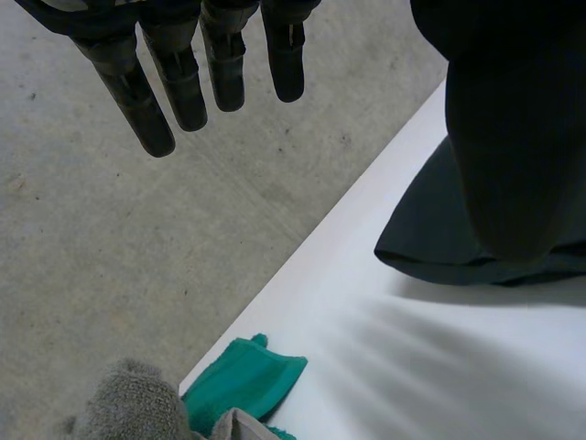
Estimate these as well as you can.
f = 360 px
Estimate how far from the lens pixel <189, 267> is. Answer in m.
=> 0.631 m
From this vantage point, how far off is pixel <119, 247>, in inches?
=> 23.5 in
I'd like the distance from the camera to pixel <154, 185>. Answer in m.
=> 0.614 m
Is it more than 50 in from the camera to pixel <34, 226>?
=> no
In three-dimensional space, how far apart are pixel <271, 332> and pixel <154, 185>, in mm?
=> 326 mm
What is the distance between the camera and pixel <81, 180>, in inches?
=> 22.8 in
